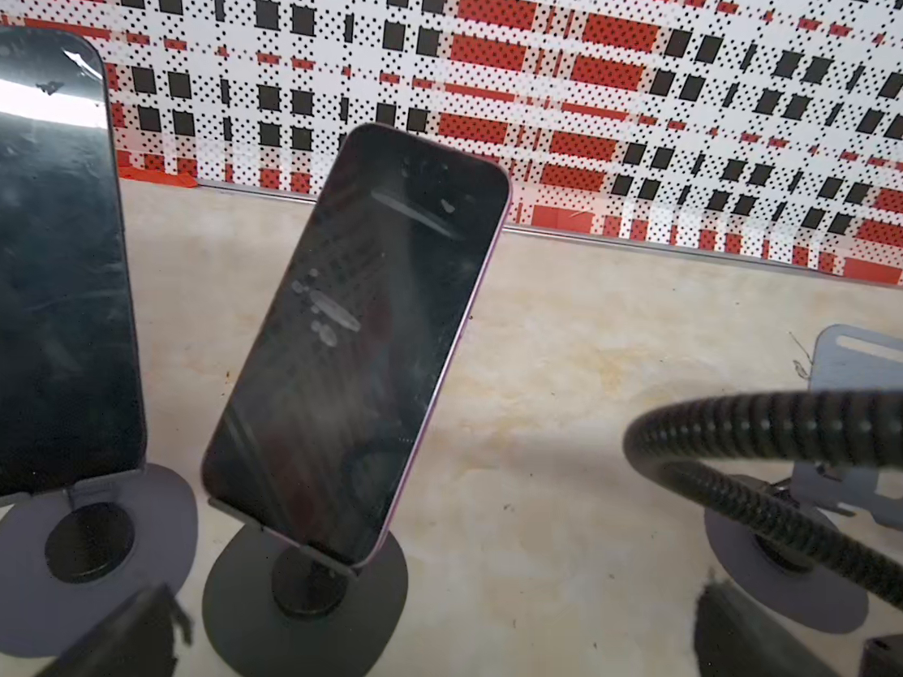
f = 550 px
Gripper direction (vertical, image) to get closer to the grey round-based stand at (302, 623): down.
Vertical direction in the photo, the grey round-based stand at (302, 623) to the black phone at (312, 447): up.
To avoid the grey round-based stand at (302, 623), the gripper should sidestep right.
